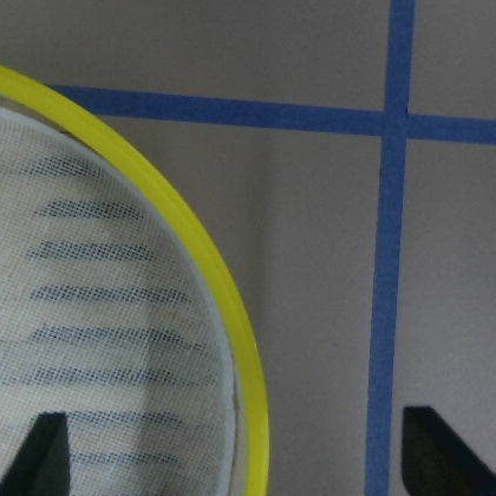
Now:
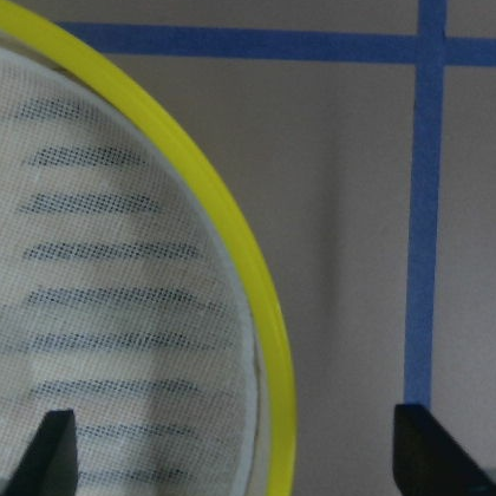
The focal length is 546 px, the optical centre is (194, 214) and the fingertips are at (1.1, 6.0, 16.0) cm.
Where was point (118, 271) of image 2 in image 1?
[115, 312]
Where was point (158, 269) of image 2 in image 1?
[151, 312]
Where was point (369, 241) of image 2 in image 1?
[337, 291]
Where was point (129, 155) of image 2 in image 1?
[129, 210]
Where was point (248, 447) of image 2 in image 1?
[225, 475]
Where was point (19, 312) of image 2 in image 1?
[24, 347]
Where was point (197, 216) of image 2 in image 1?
[187, 266]
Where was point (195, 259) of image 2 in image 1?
[184, 304]
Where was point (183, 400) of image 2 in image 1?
[168, 432]
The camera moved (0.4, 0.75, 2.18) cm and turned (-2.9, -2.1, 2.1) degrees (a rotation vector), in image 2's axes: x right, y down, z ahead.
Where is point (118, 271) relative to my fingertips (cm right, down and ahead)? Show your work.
In image 1: (115, 312)
Lens distortion: small
Corrected for the turn = (115, 312) rotated by (2.9, 2.1, -2.1) degrees = (139, 286)
Disparity in x = 139 − 118 = 21 px
Pixels from centre = 139 − 194 = -55 px
Depth = (focal length × move right − pixels from centre × move ahead) / disparity = (546 × 0.4 − (-55) × 2.18) / 21 = (218.4 − (-119.9)) / 21 = 338.3 / 21 = 16.1 cm
Right of the camera = (x − centre x) × depth / focal length = (118 − 194) × 16.1 / 546 = -2.2 cm
Down from the camera = (y − centre y) × depth / focal length = (271 − 214) × 16.1 / 546 = 1.7 cm
Offset = (right, down, depth) − fingertips = (-2.2, 1.7, 16.1) − (1.1, 6.0, 16.0) = (-3.3, -4.3, 0.1) cm
Is that point where the fingertips would close? no
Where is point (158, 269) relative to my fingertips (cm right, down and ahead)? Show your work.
In image 1: (151, 312)
Lens distortion: small
Corrected for the turn = (151, 312) rotated by (2.9, 2.1, -2.1) degrees = (174, 285)
Disparity in x = 174 − 158 = 16 px
Pixels from centre = 174 − 194 = -20 px
Depth = (focal length × move right − pixels from centre × move ahead) / disparity = (546 × 0.4 − (-20) × 2.18) / 16 = (218.4 − (-43.6)) / 16 = 262 / 16 = 16.4 cm
Right of the camera = (x − centre x) × depth / focal length = (158 − 194) × 16.4 / 546 = -1.1 cm
Down from the camera = (y − centre y) × depth / focal length = (269 − 214) × 16.4 / 546 = 1.7 cm
Offset = (right, down, depth) − fingertips = (-1.1, 1.7, 16.4) − (1.1, 6.0, 16.0) = (-2.2, -4.3, 0.4) cm
Is that point where the fingertips would close? no
